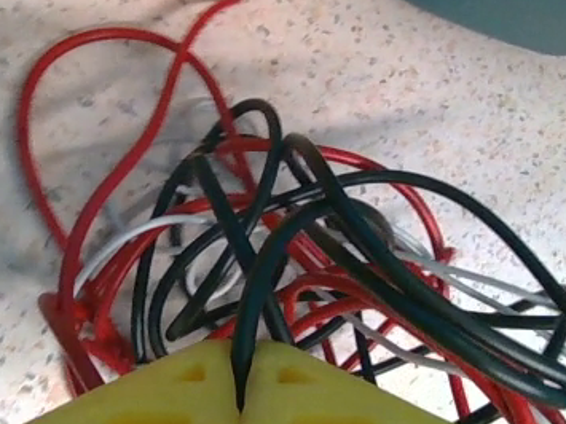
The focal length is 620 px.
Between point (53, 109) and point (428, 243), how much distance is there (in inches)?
5.47

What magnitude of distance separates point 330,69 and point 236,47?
0.037 metres

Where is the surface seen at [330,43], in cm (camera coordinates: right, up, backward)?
(1.6, 5.7, -20.9)

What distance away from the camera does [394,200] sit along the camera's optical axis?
222 mm

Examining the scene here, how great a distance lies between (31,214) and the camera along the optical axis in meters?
0.153

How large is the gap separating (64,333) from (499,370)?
0.093 meters

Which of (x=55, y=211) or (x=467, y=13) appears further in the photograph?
(x=467, y=13)

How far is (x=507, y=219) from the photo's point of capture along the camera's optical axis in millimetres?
257

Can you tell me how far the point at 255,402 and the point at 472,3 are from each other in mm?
178

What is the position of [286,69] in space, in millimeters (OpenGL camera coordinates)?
(1, 46, -198)

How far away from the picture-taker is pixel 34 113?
0.503ft

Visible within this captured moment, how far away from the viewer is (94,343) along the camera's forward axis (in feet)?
0.506

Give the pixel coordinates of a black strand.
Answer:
(249,295)

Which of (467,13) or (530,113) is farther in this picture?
(530,113)

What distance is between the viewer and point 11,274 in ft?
0.491

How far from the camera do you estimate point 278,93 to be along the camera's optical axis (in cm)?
19.6

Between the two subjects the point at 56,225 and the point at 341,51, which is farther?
the point at 341,51

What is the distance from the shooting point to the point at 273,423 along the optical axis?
7.0 centimetres
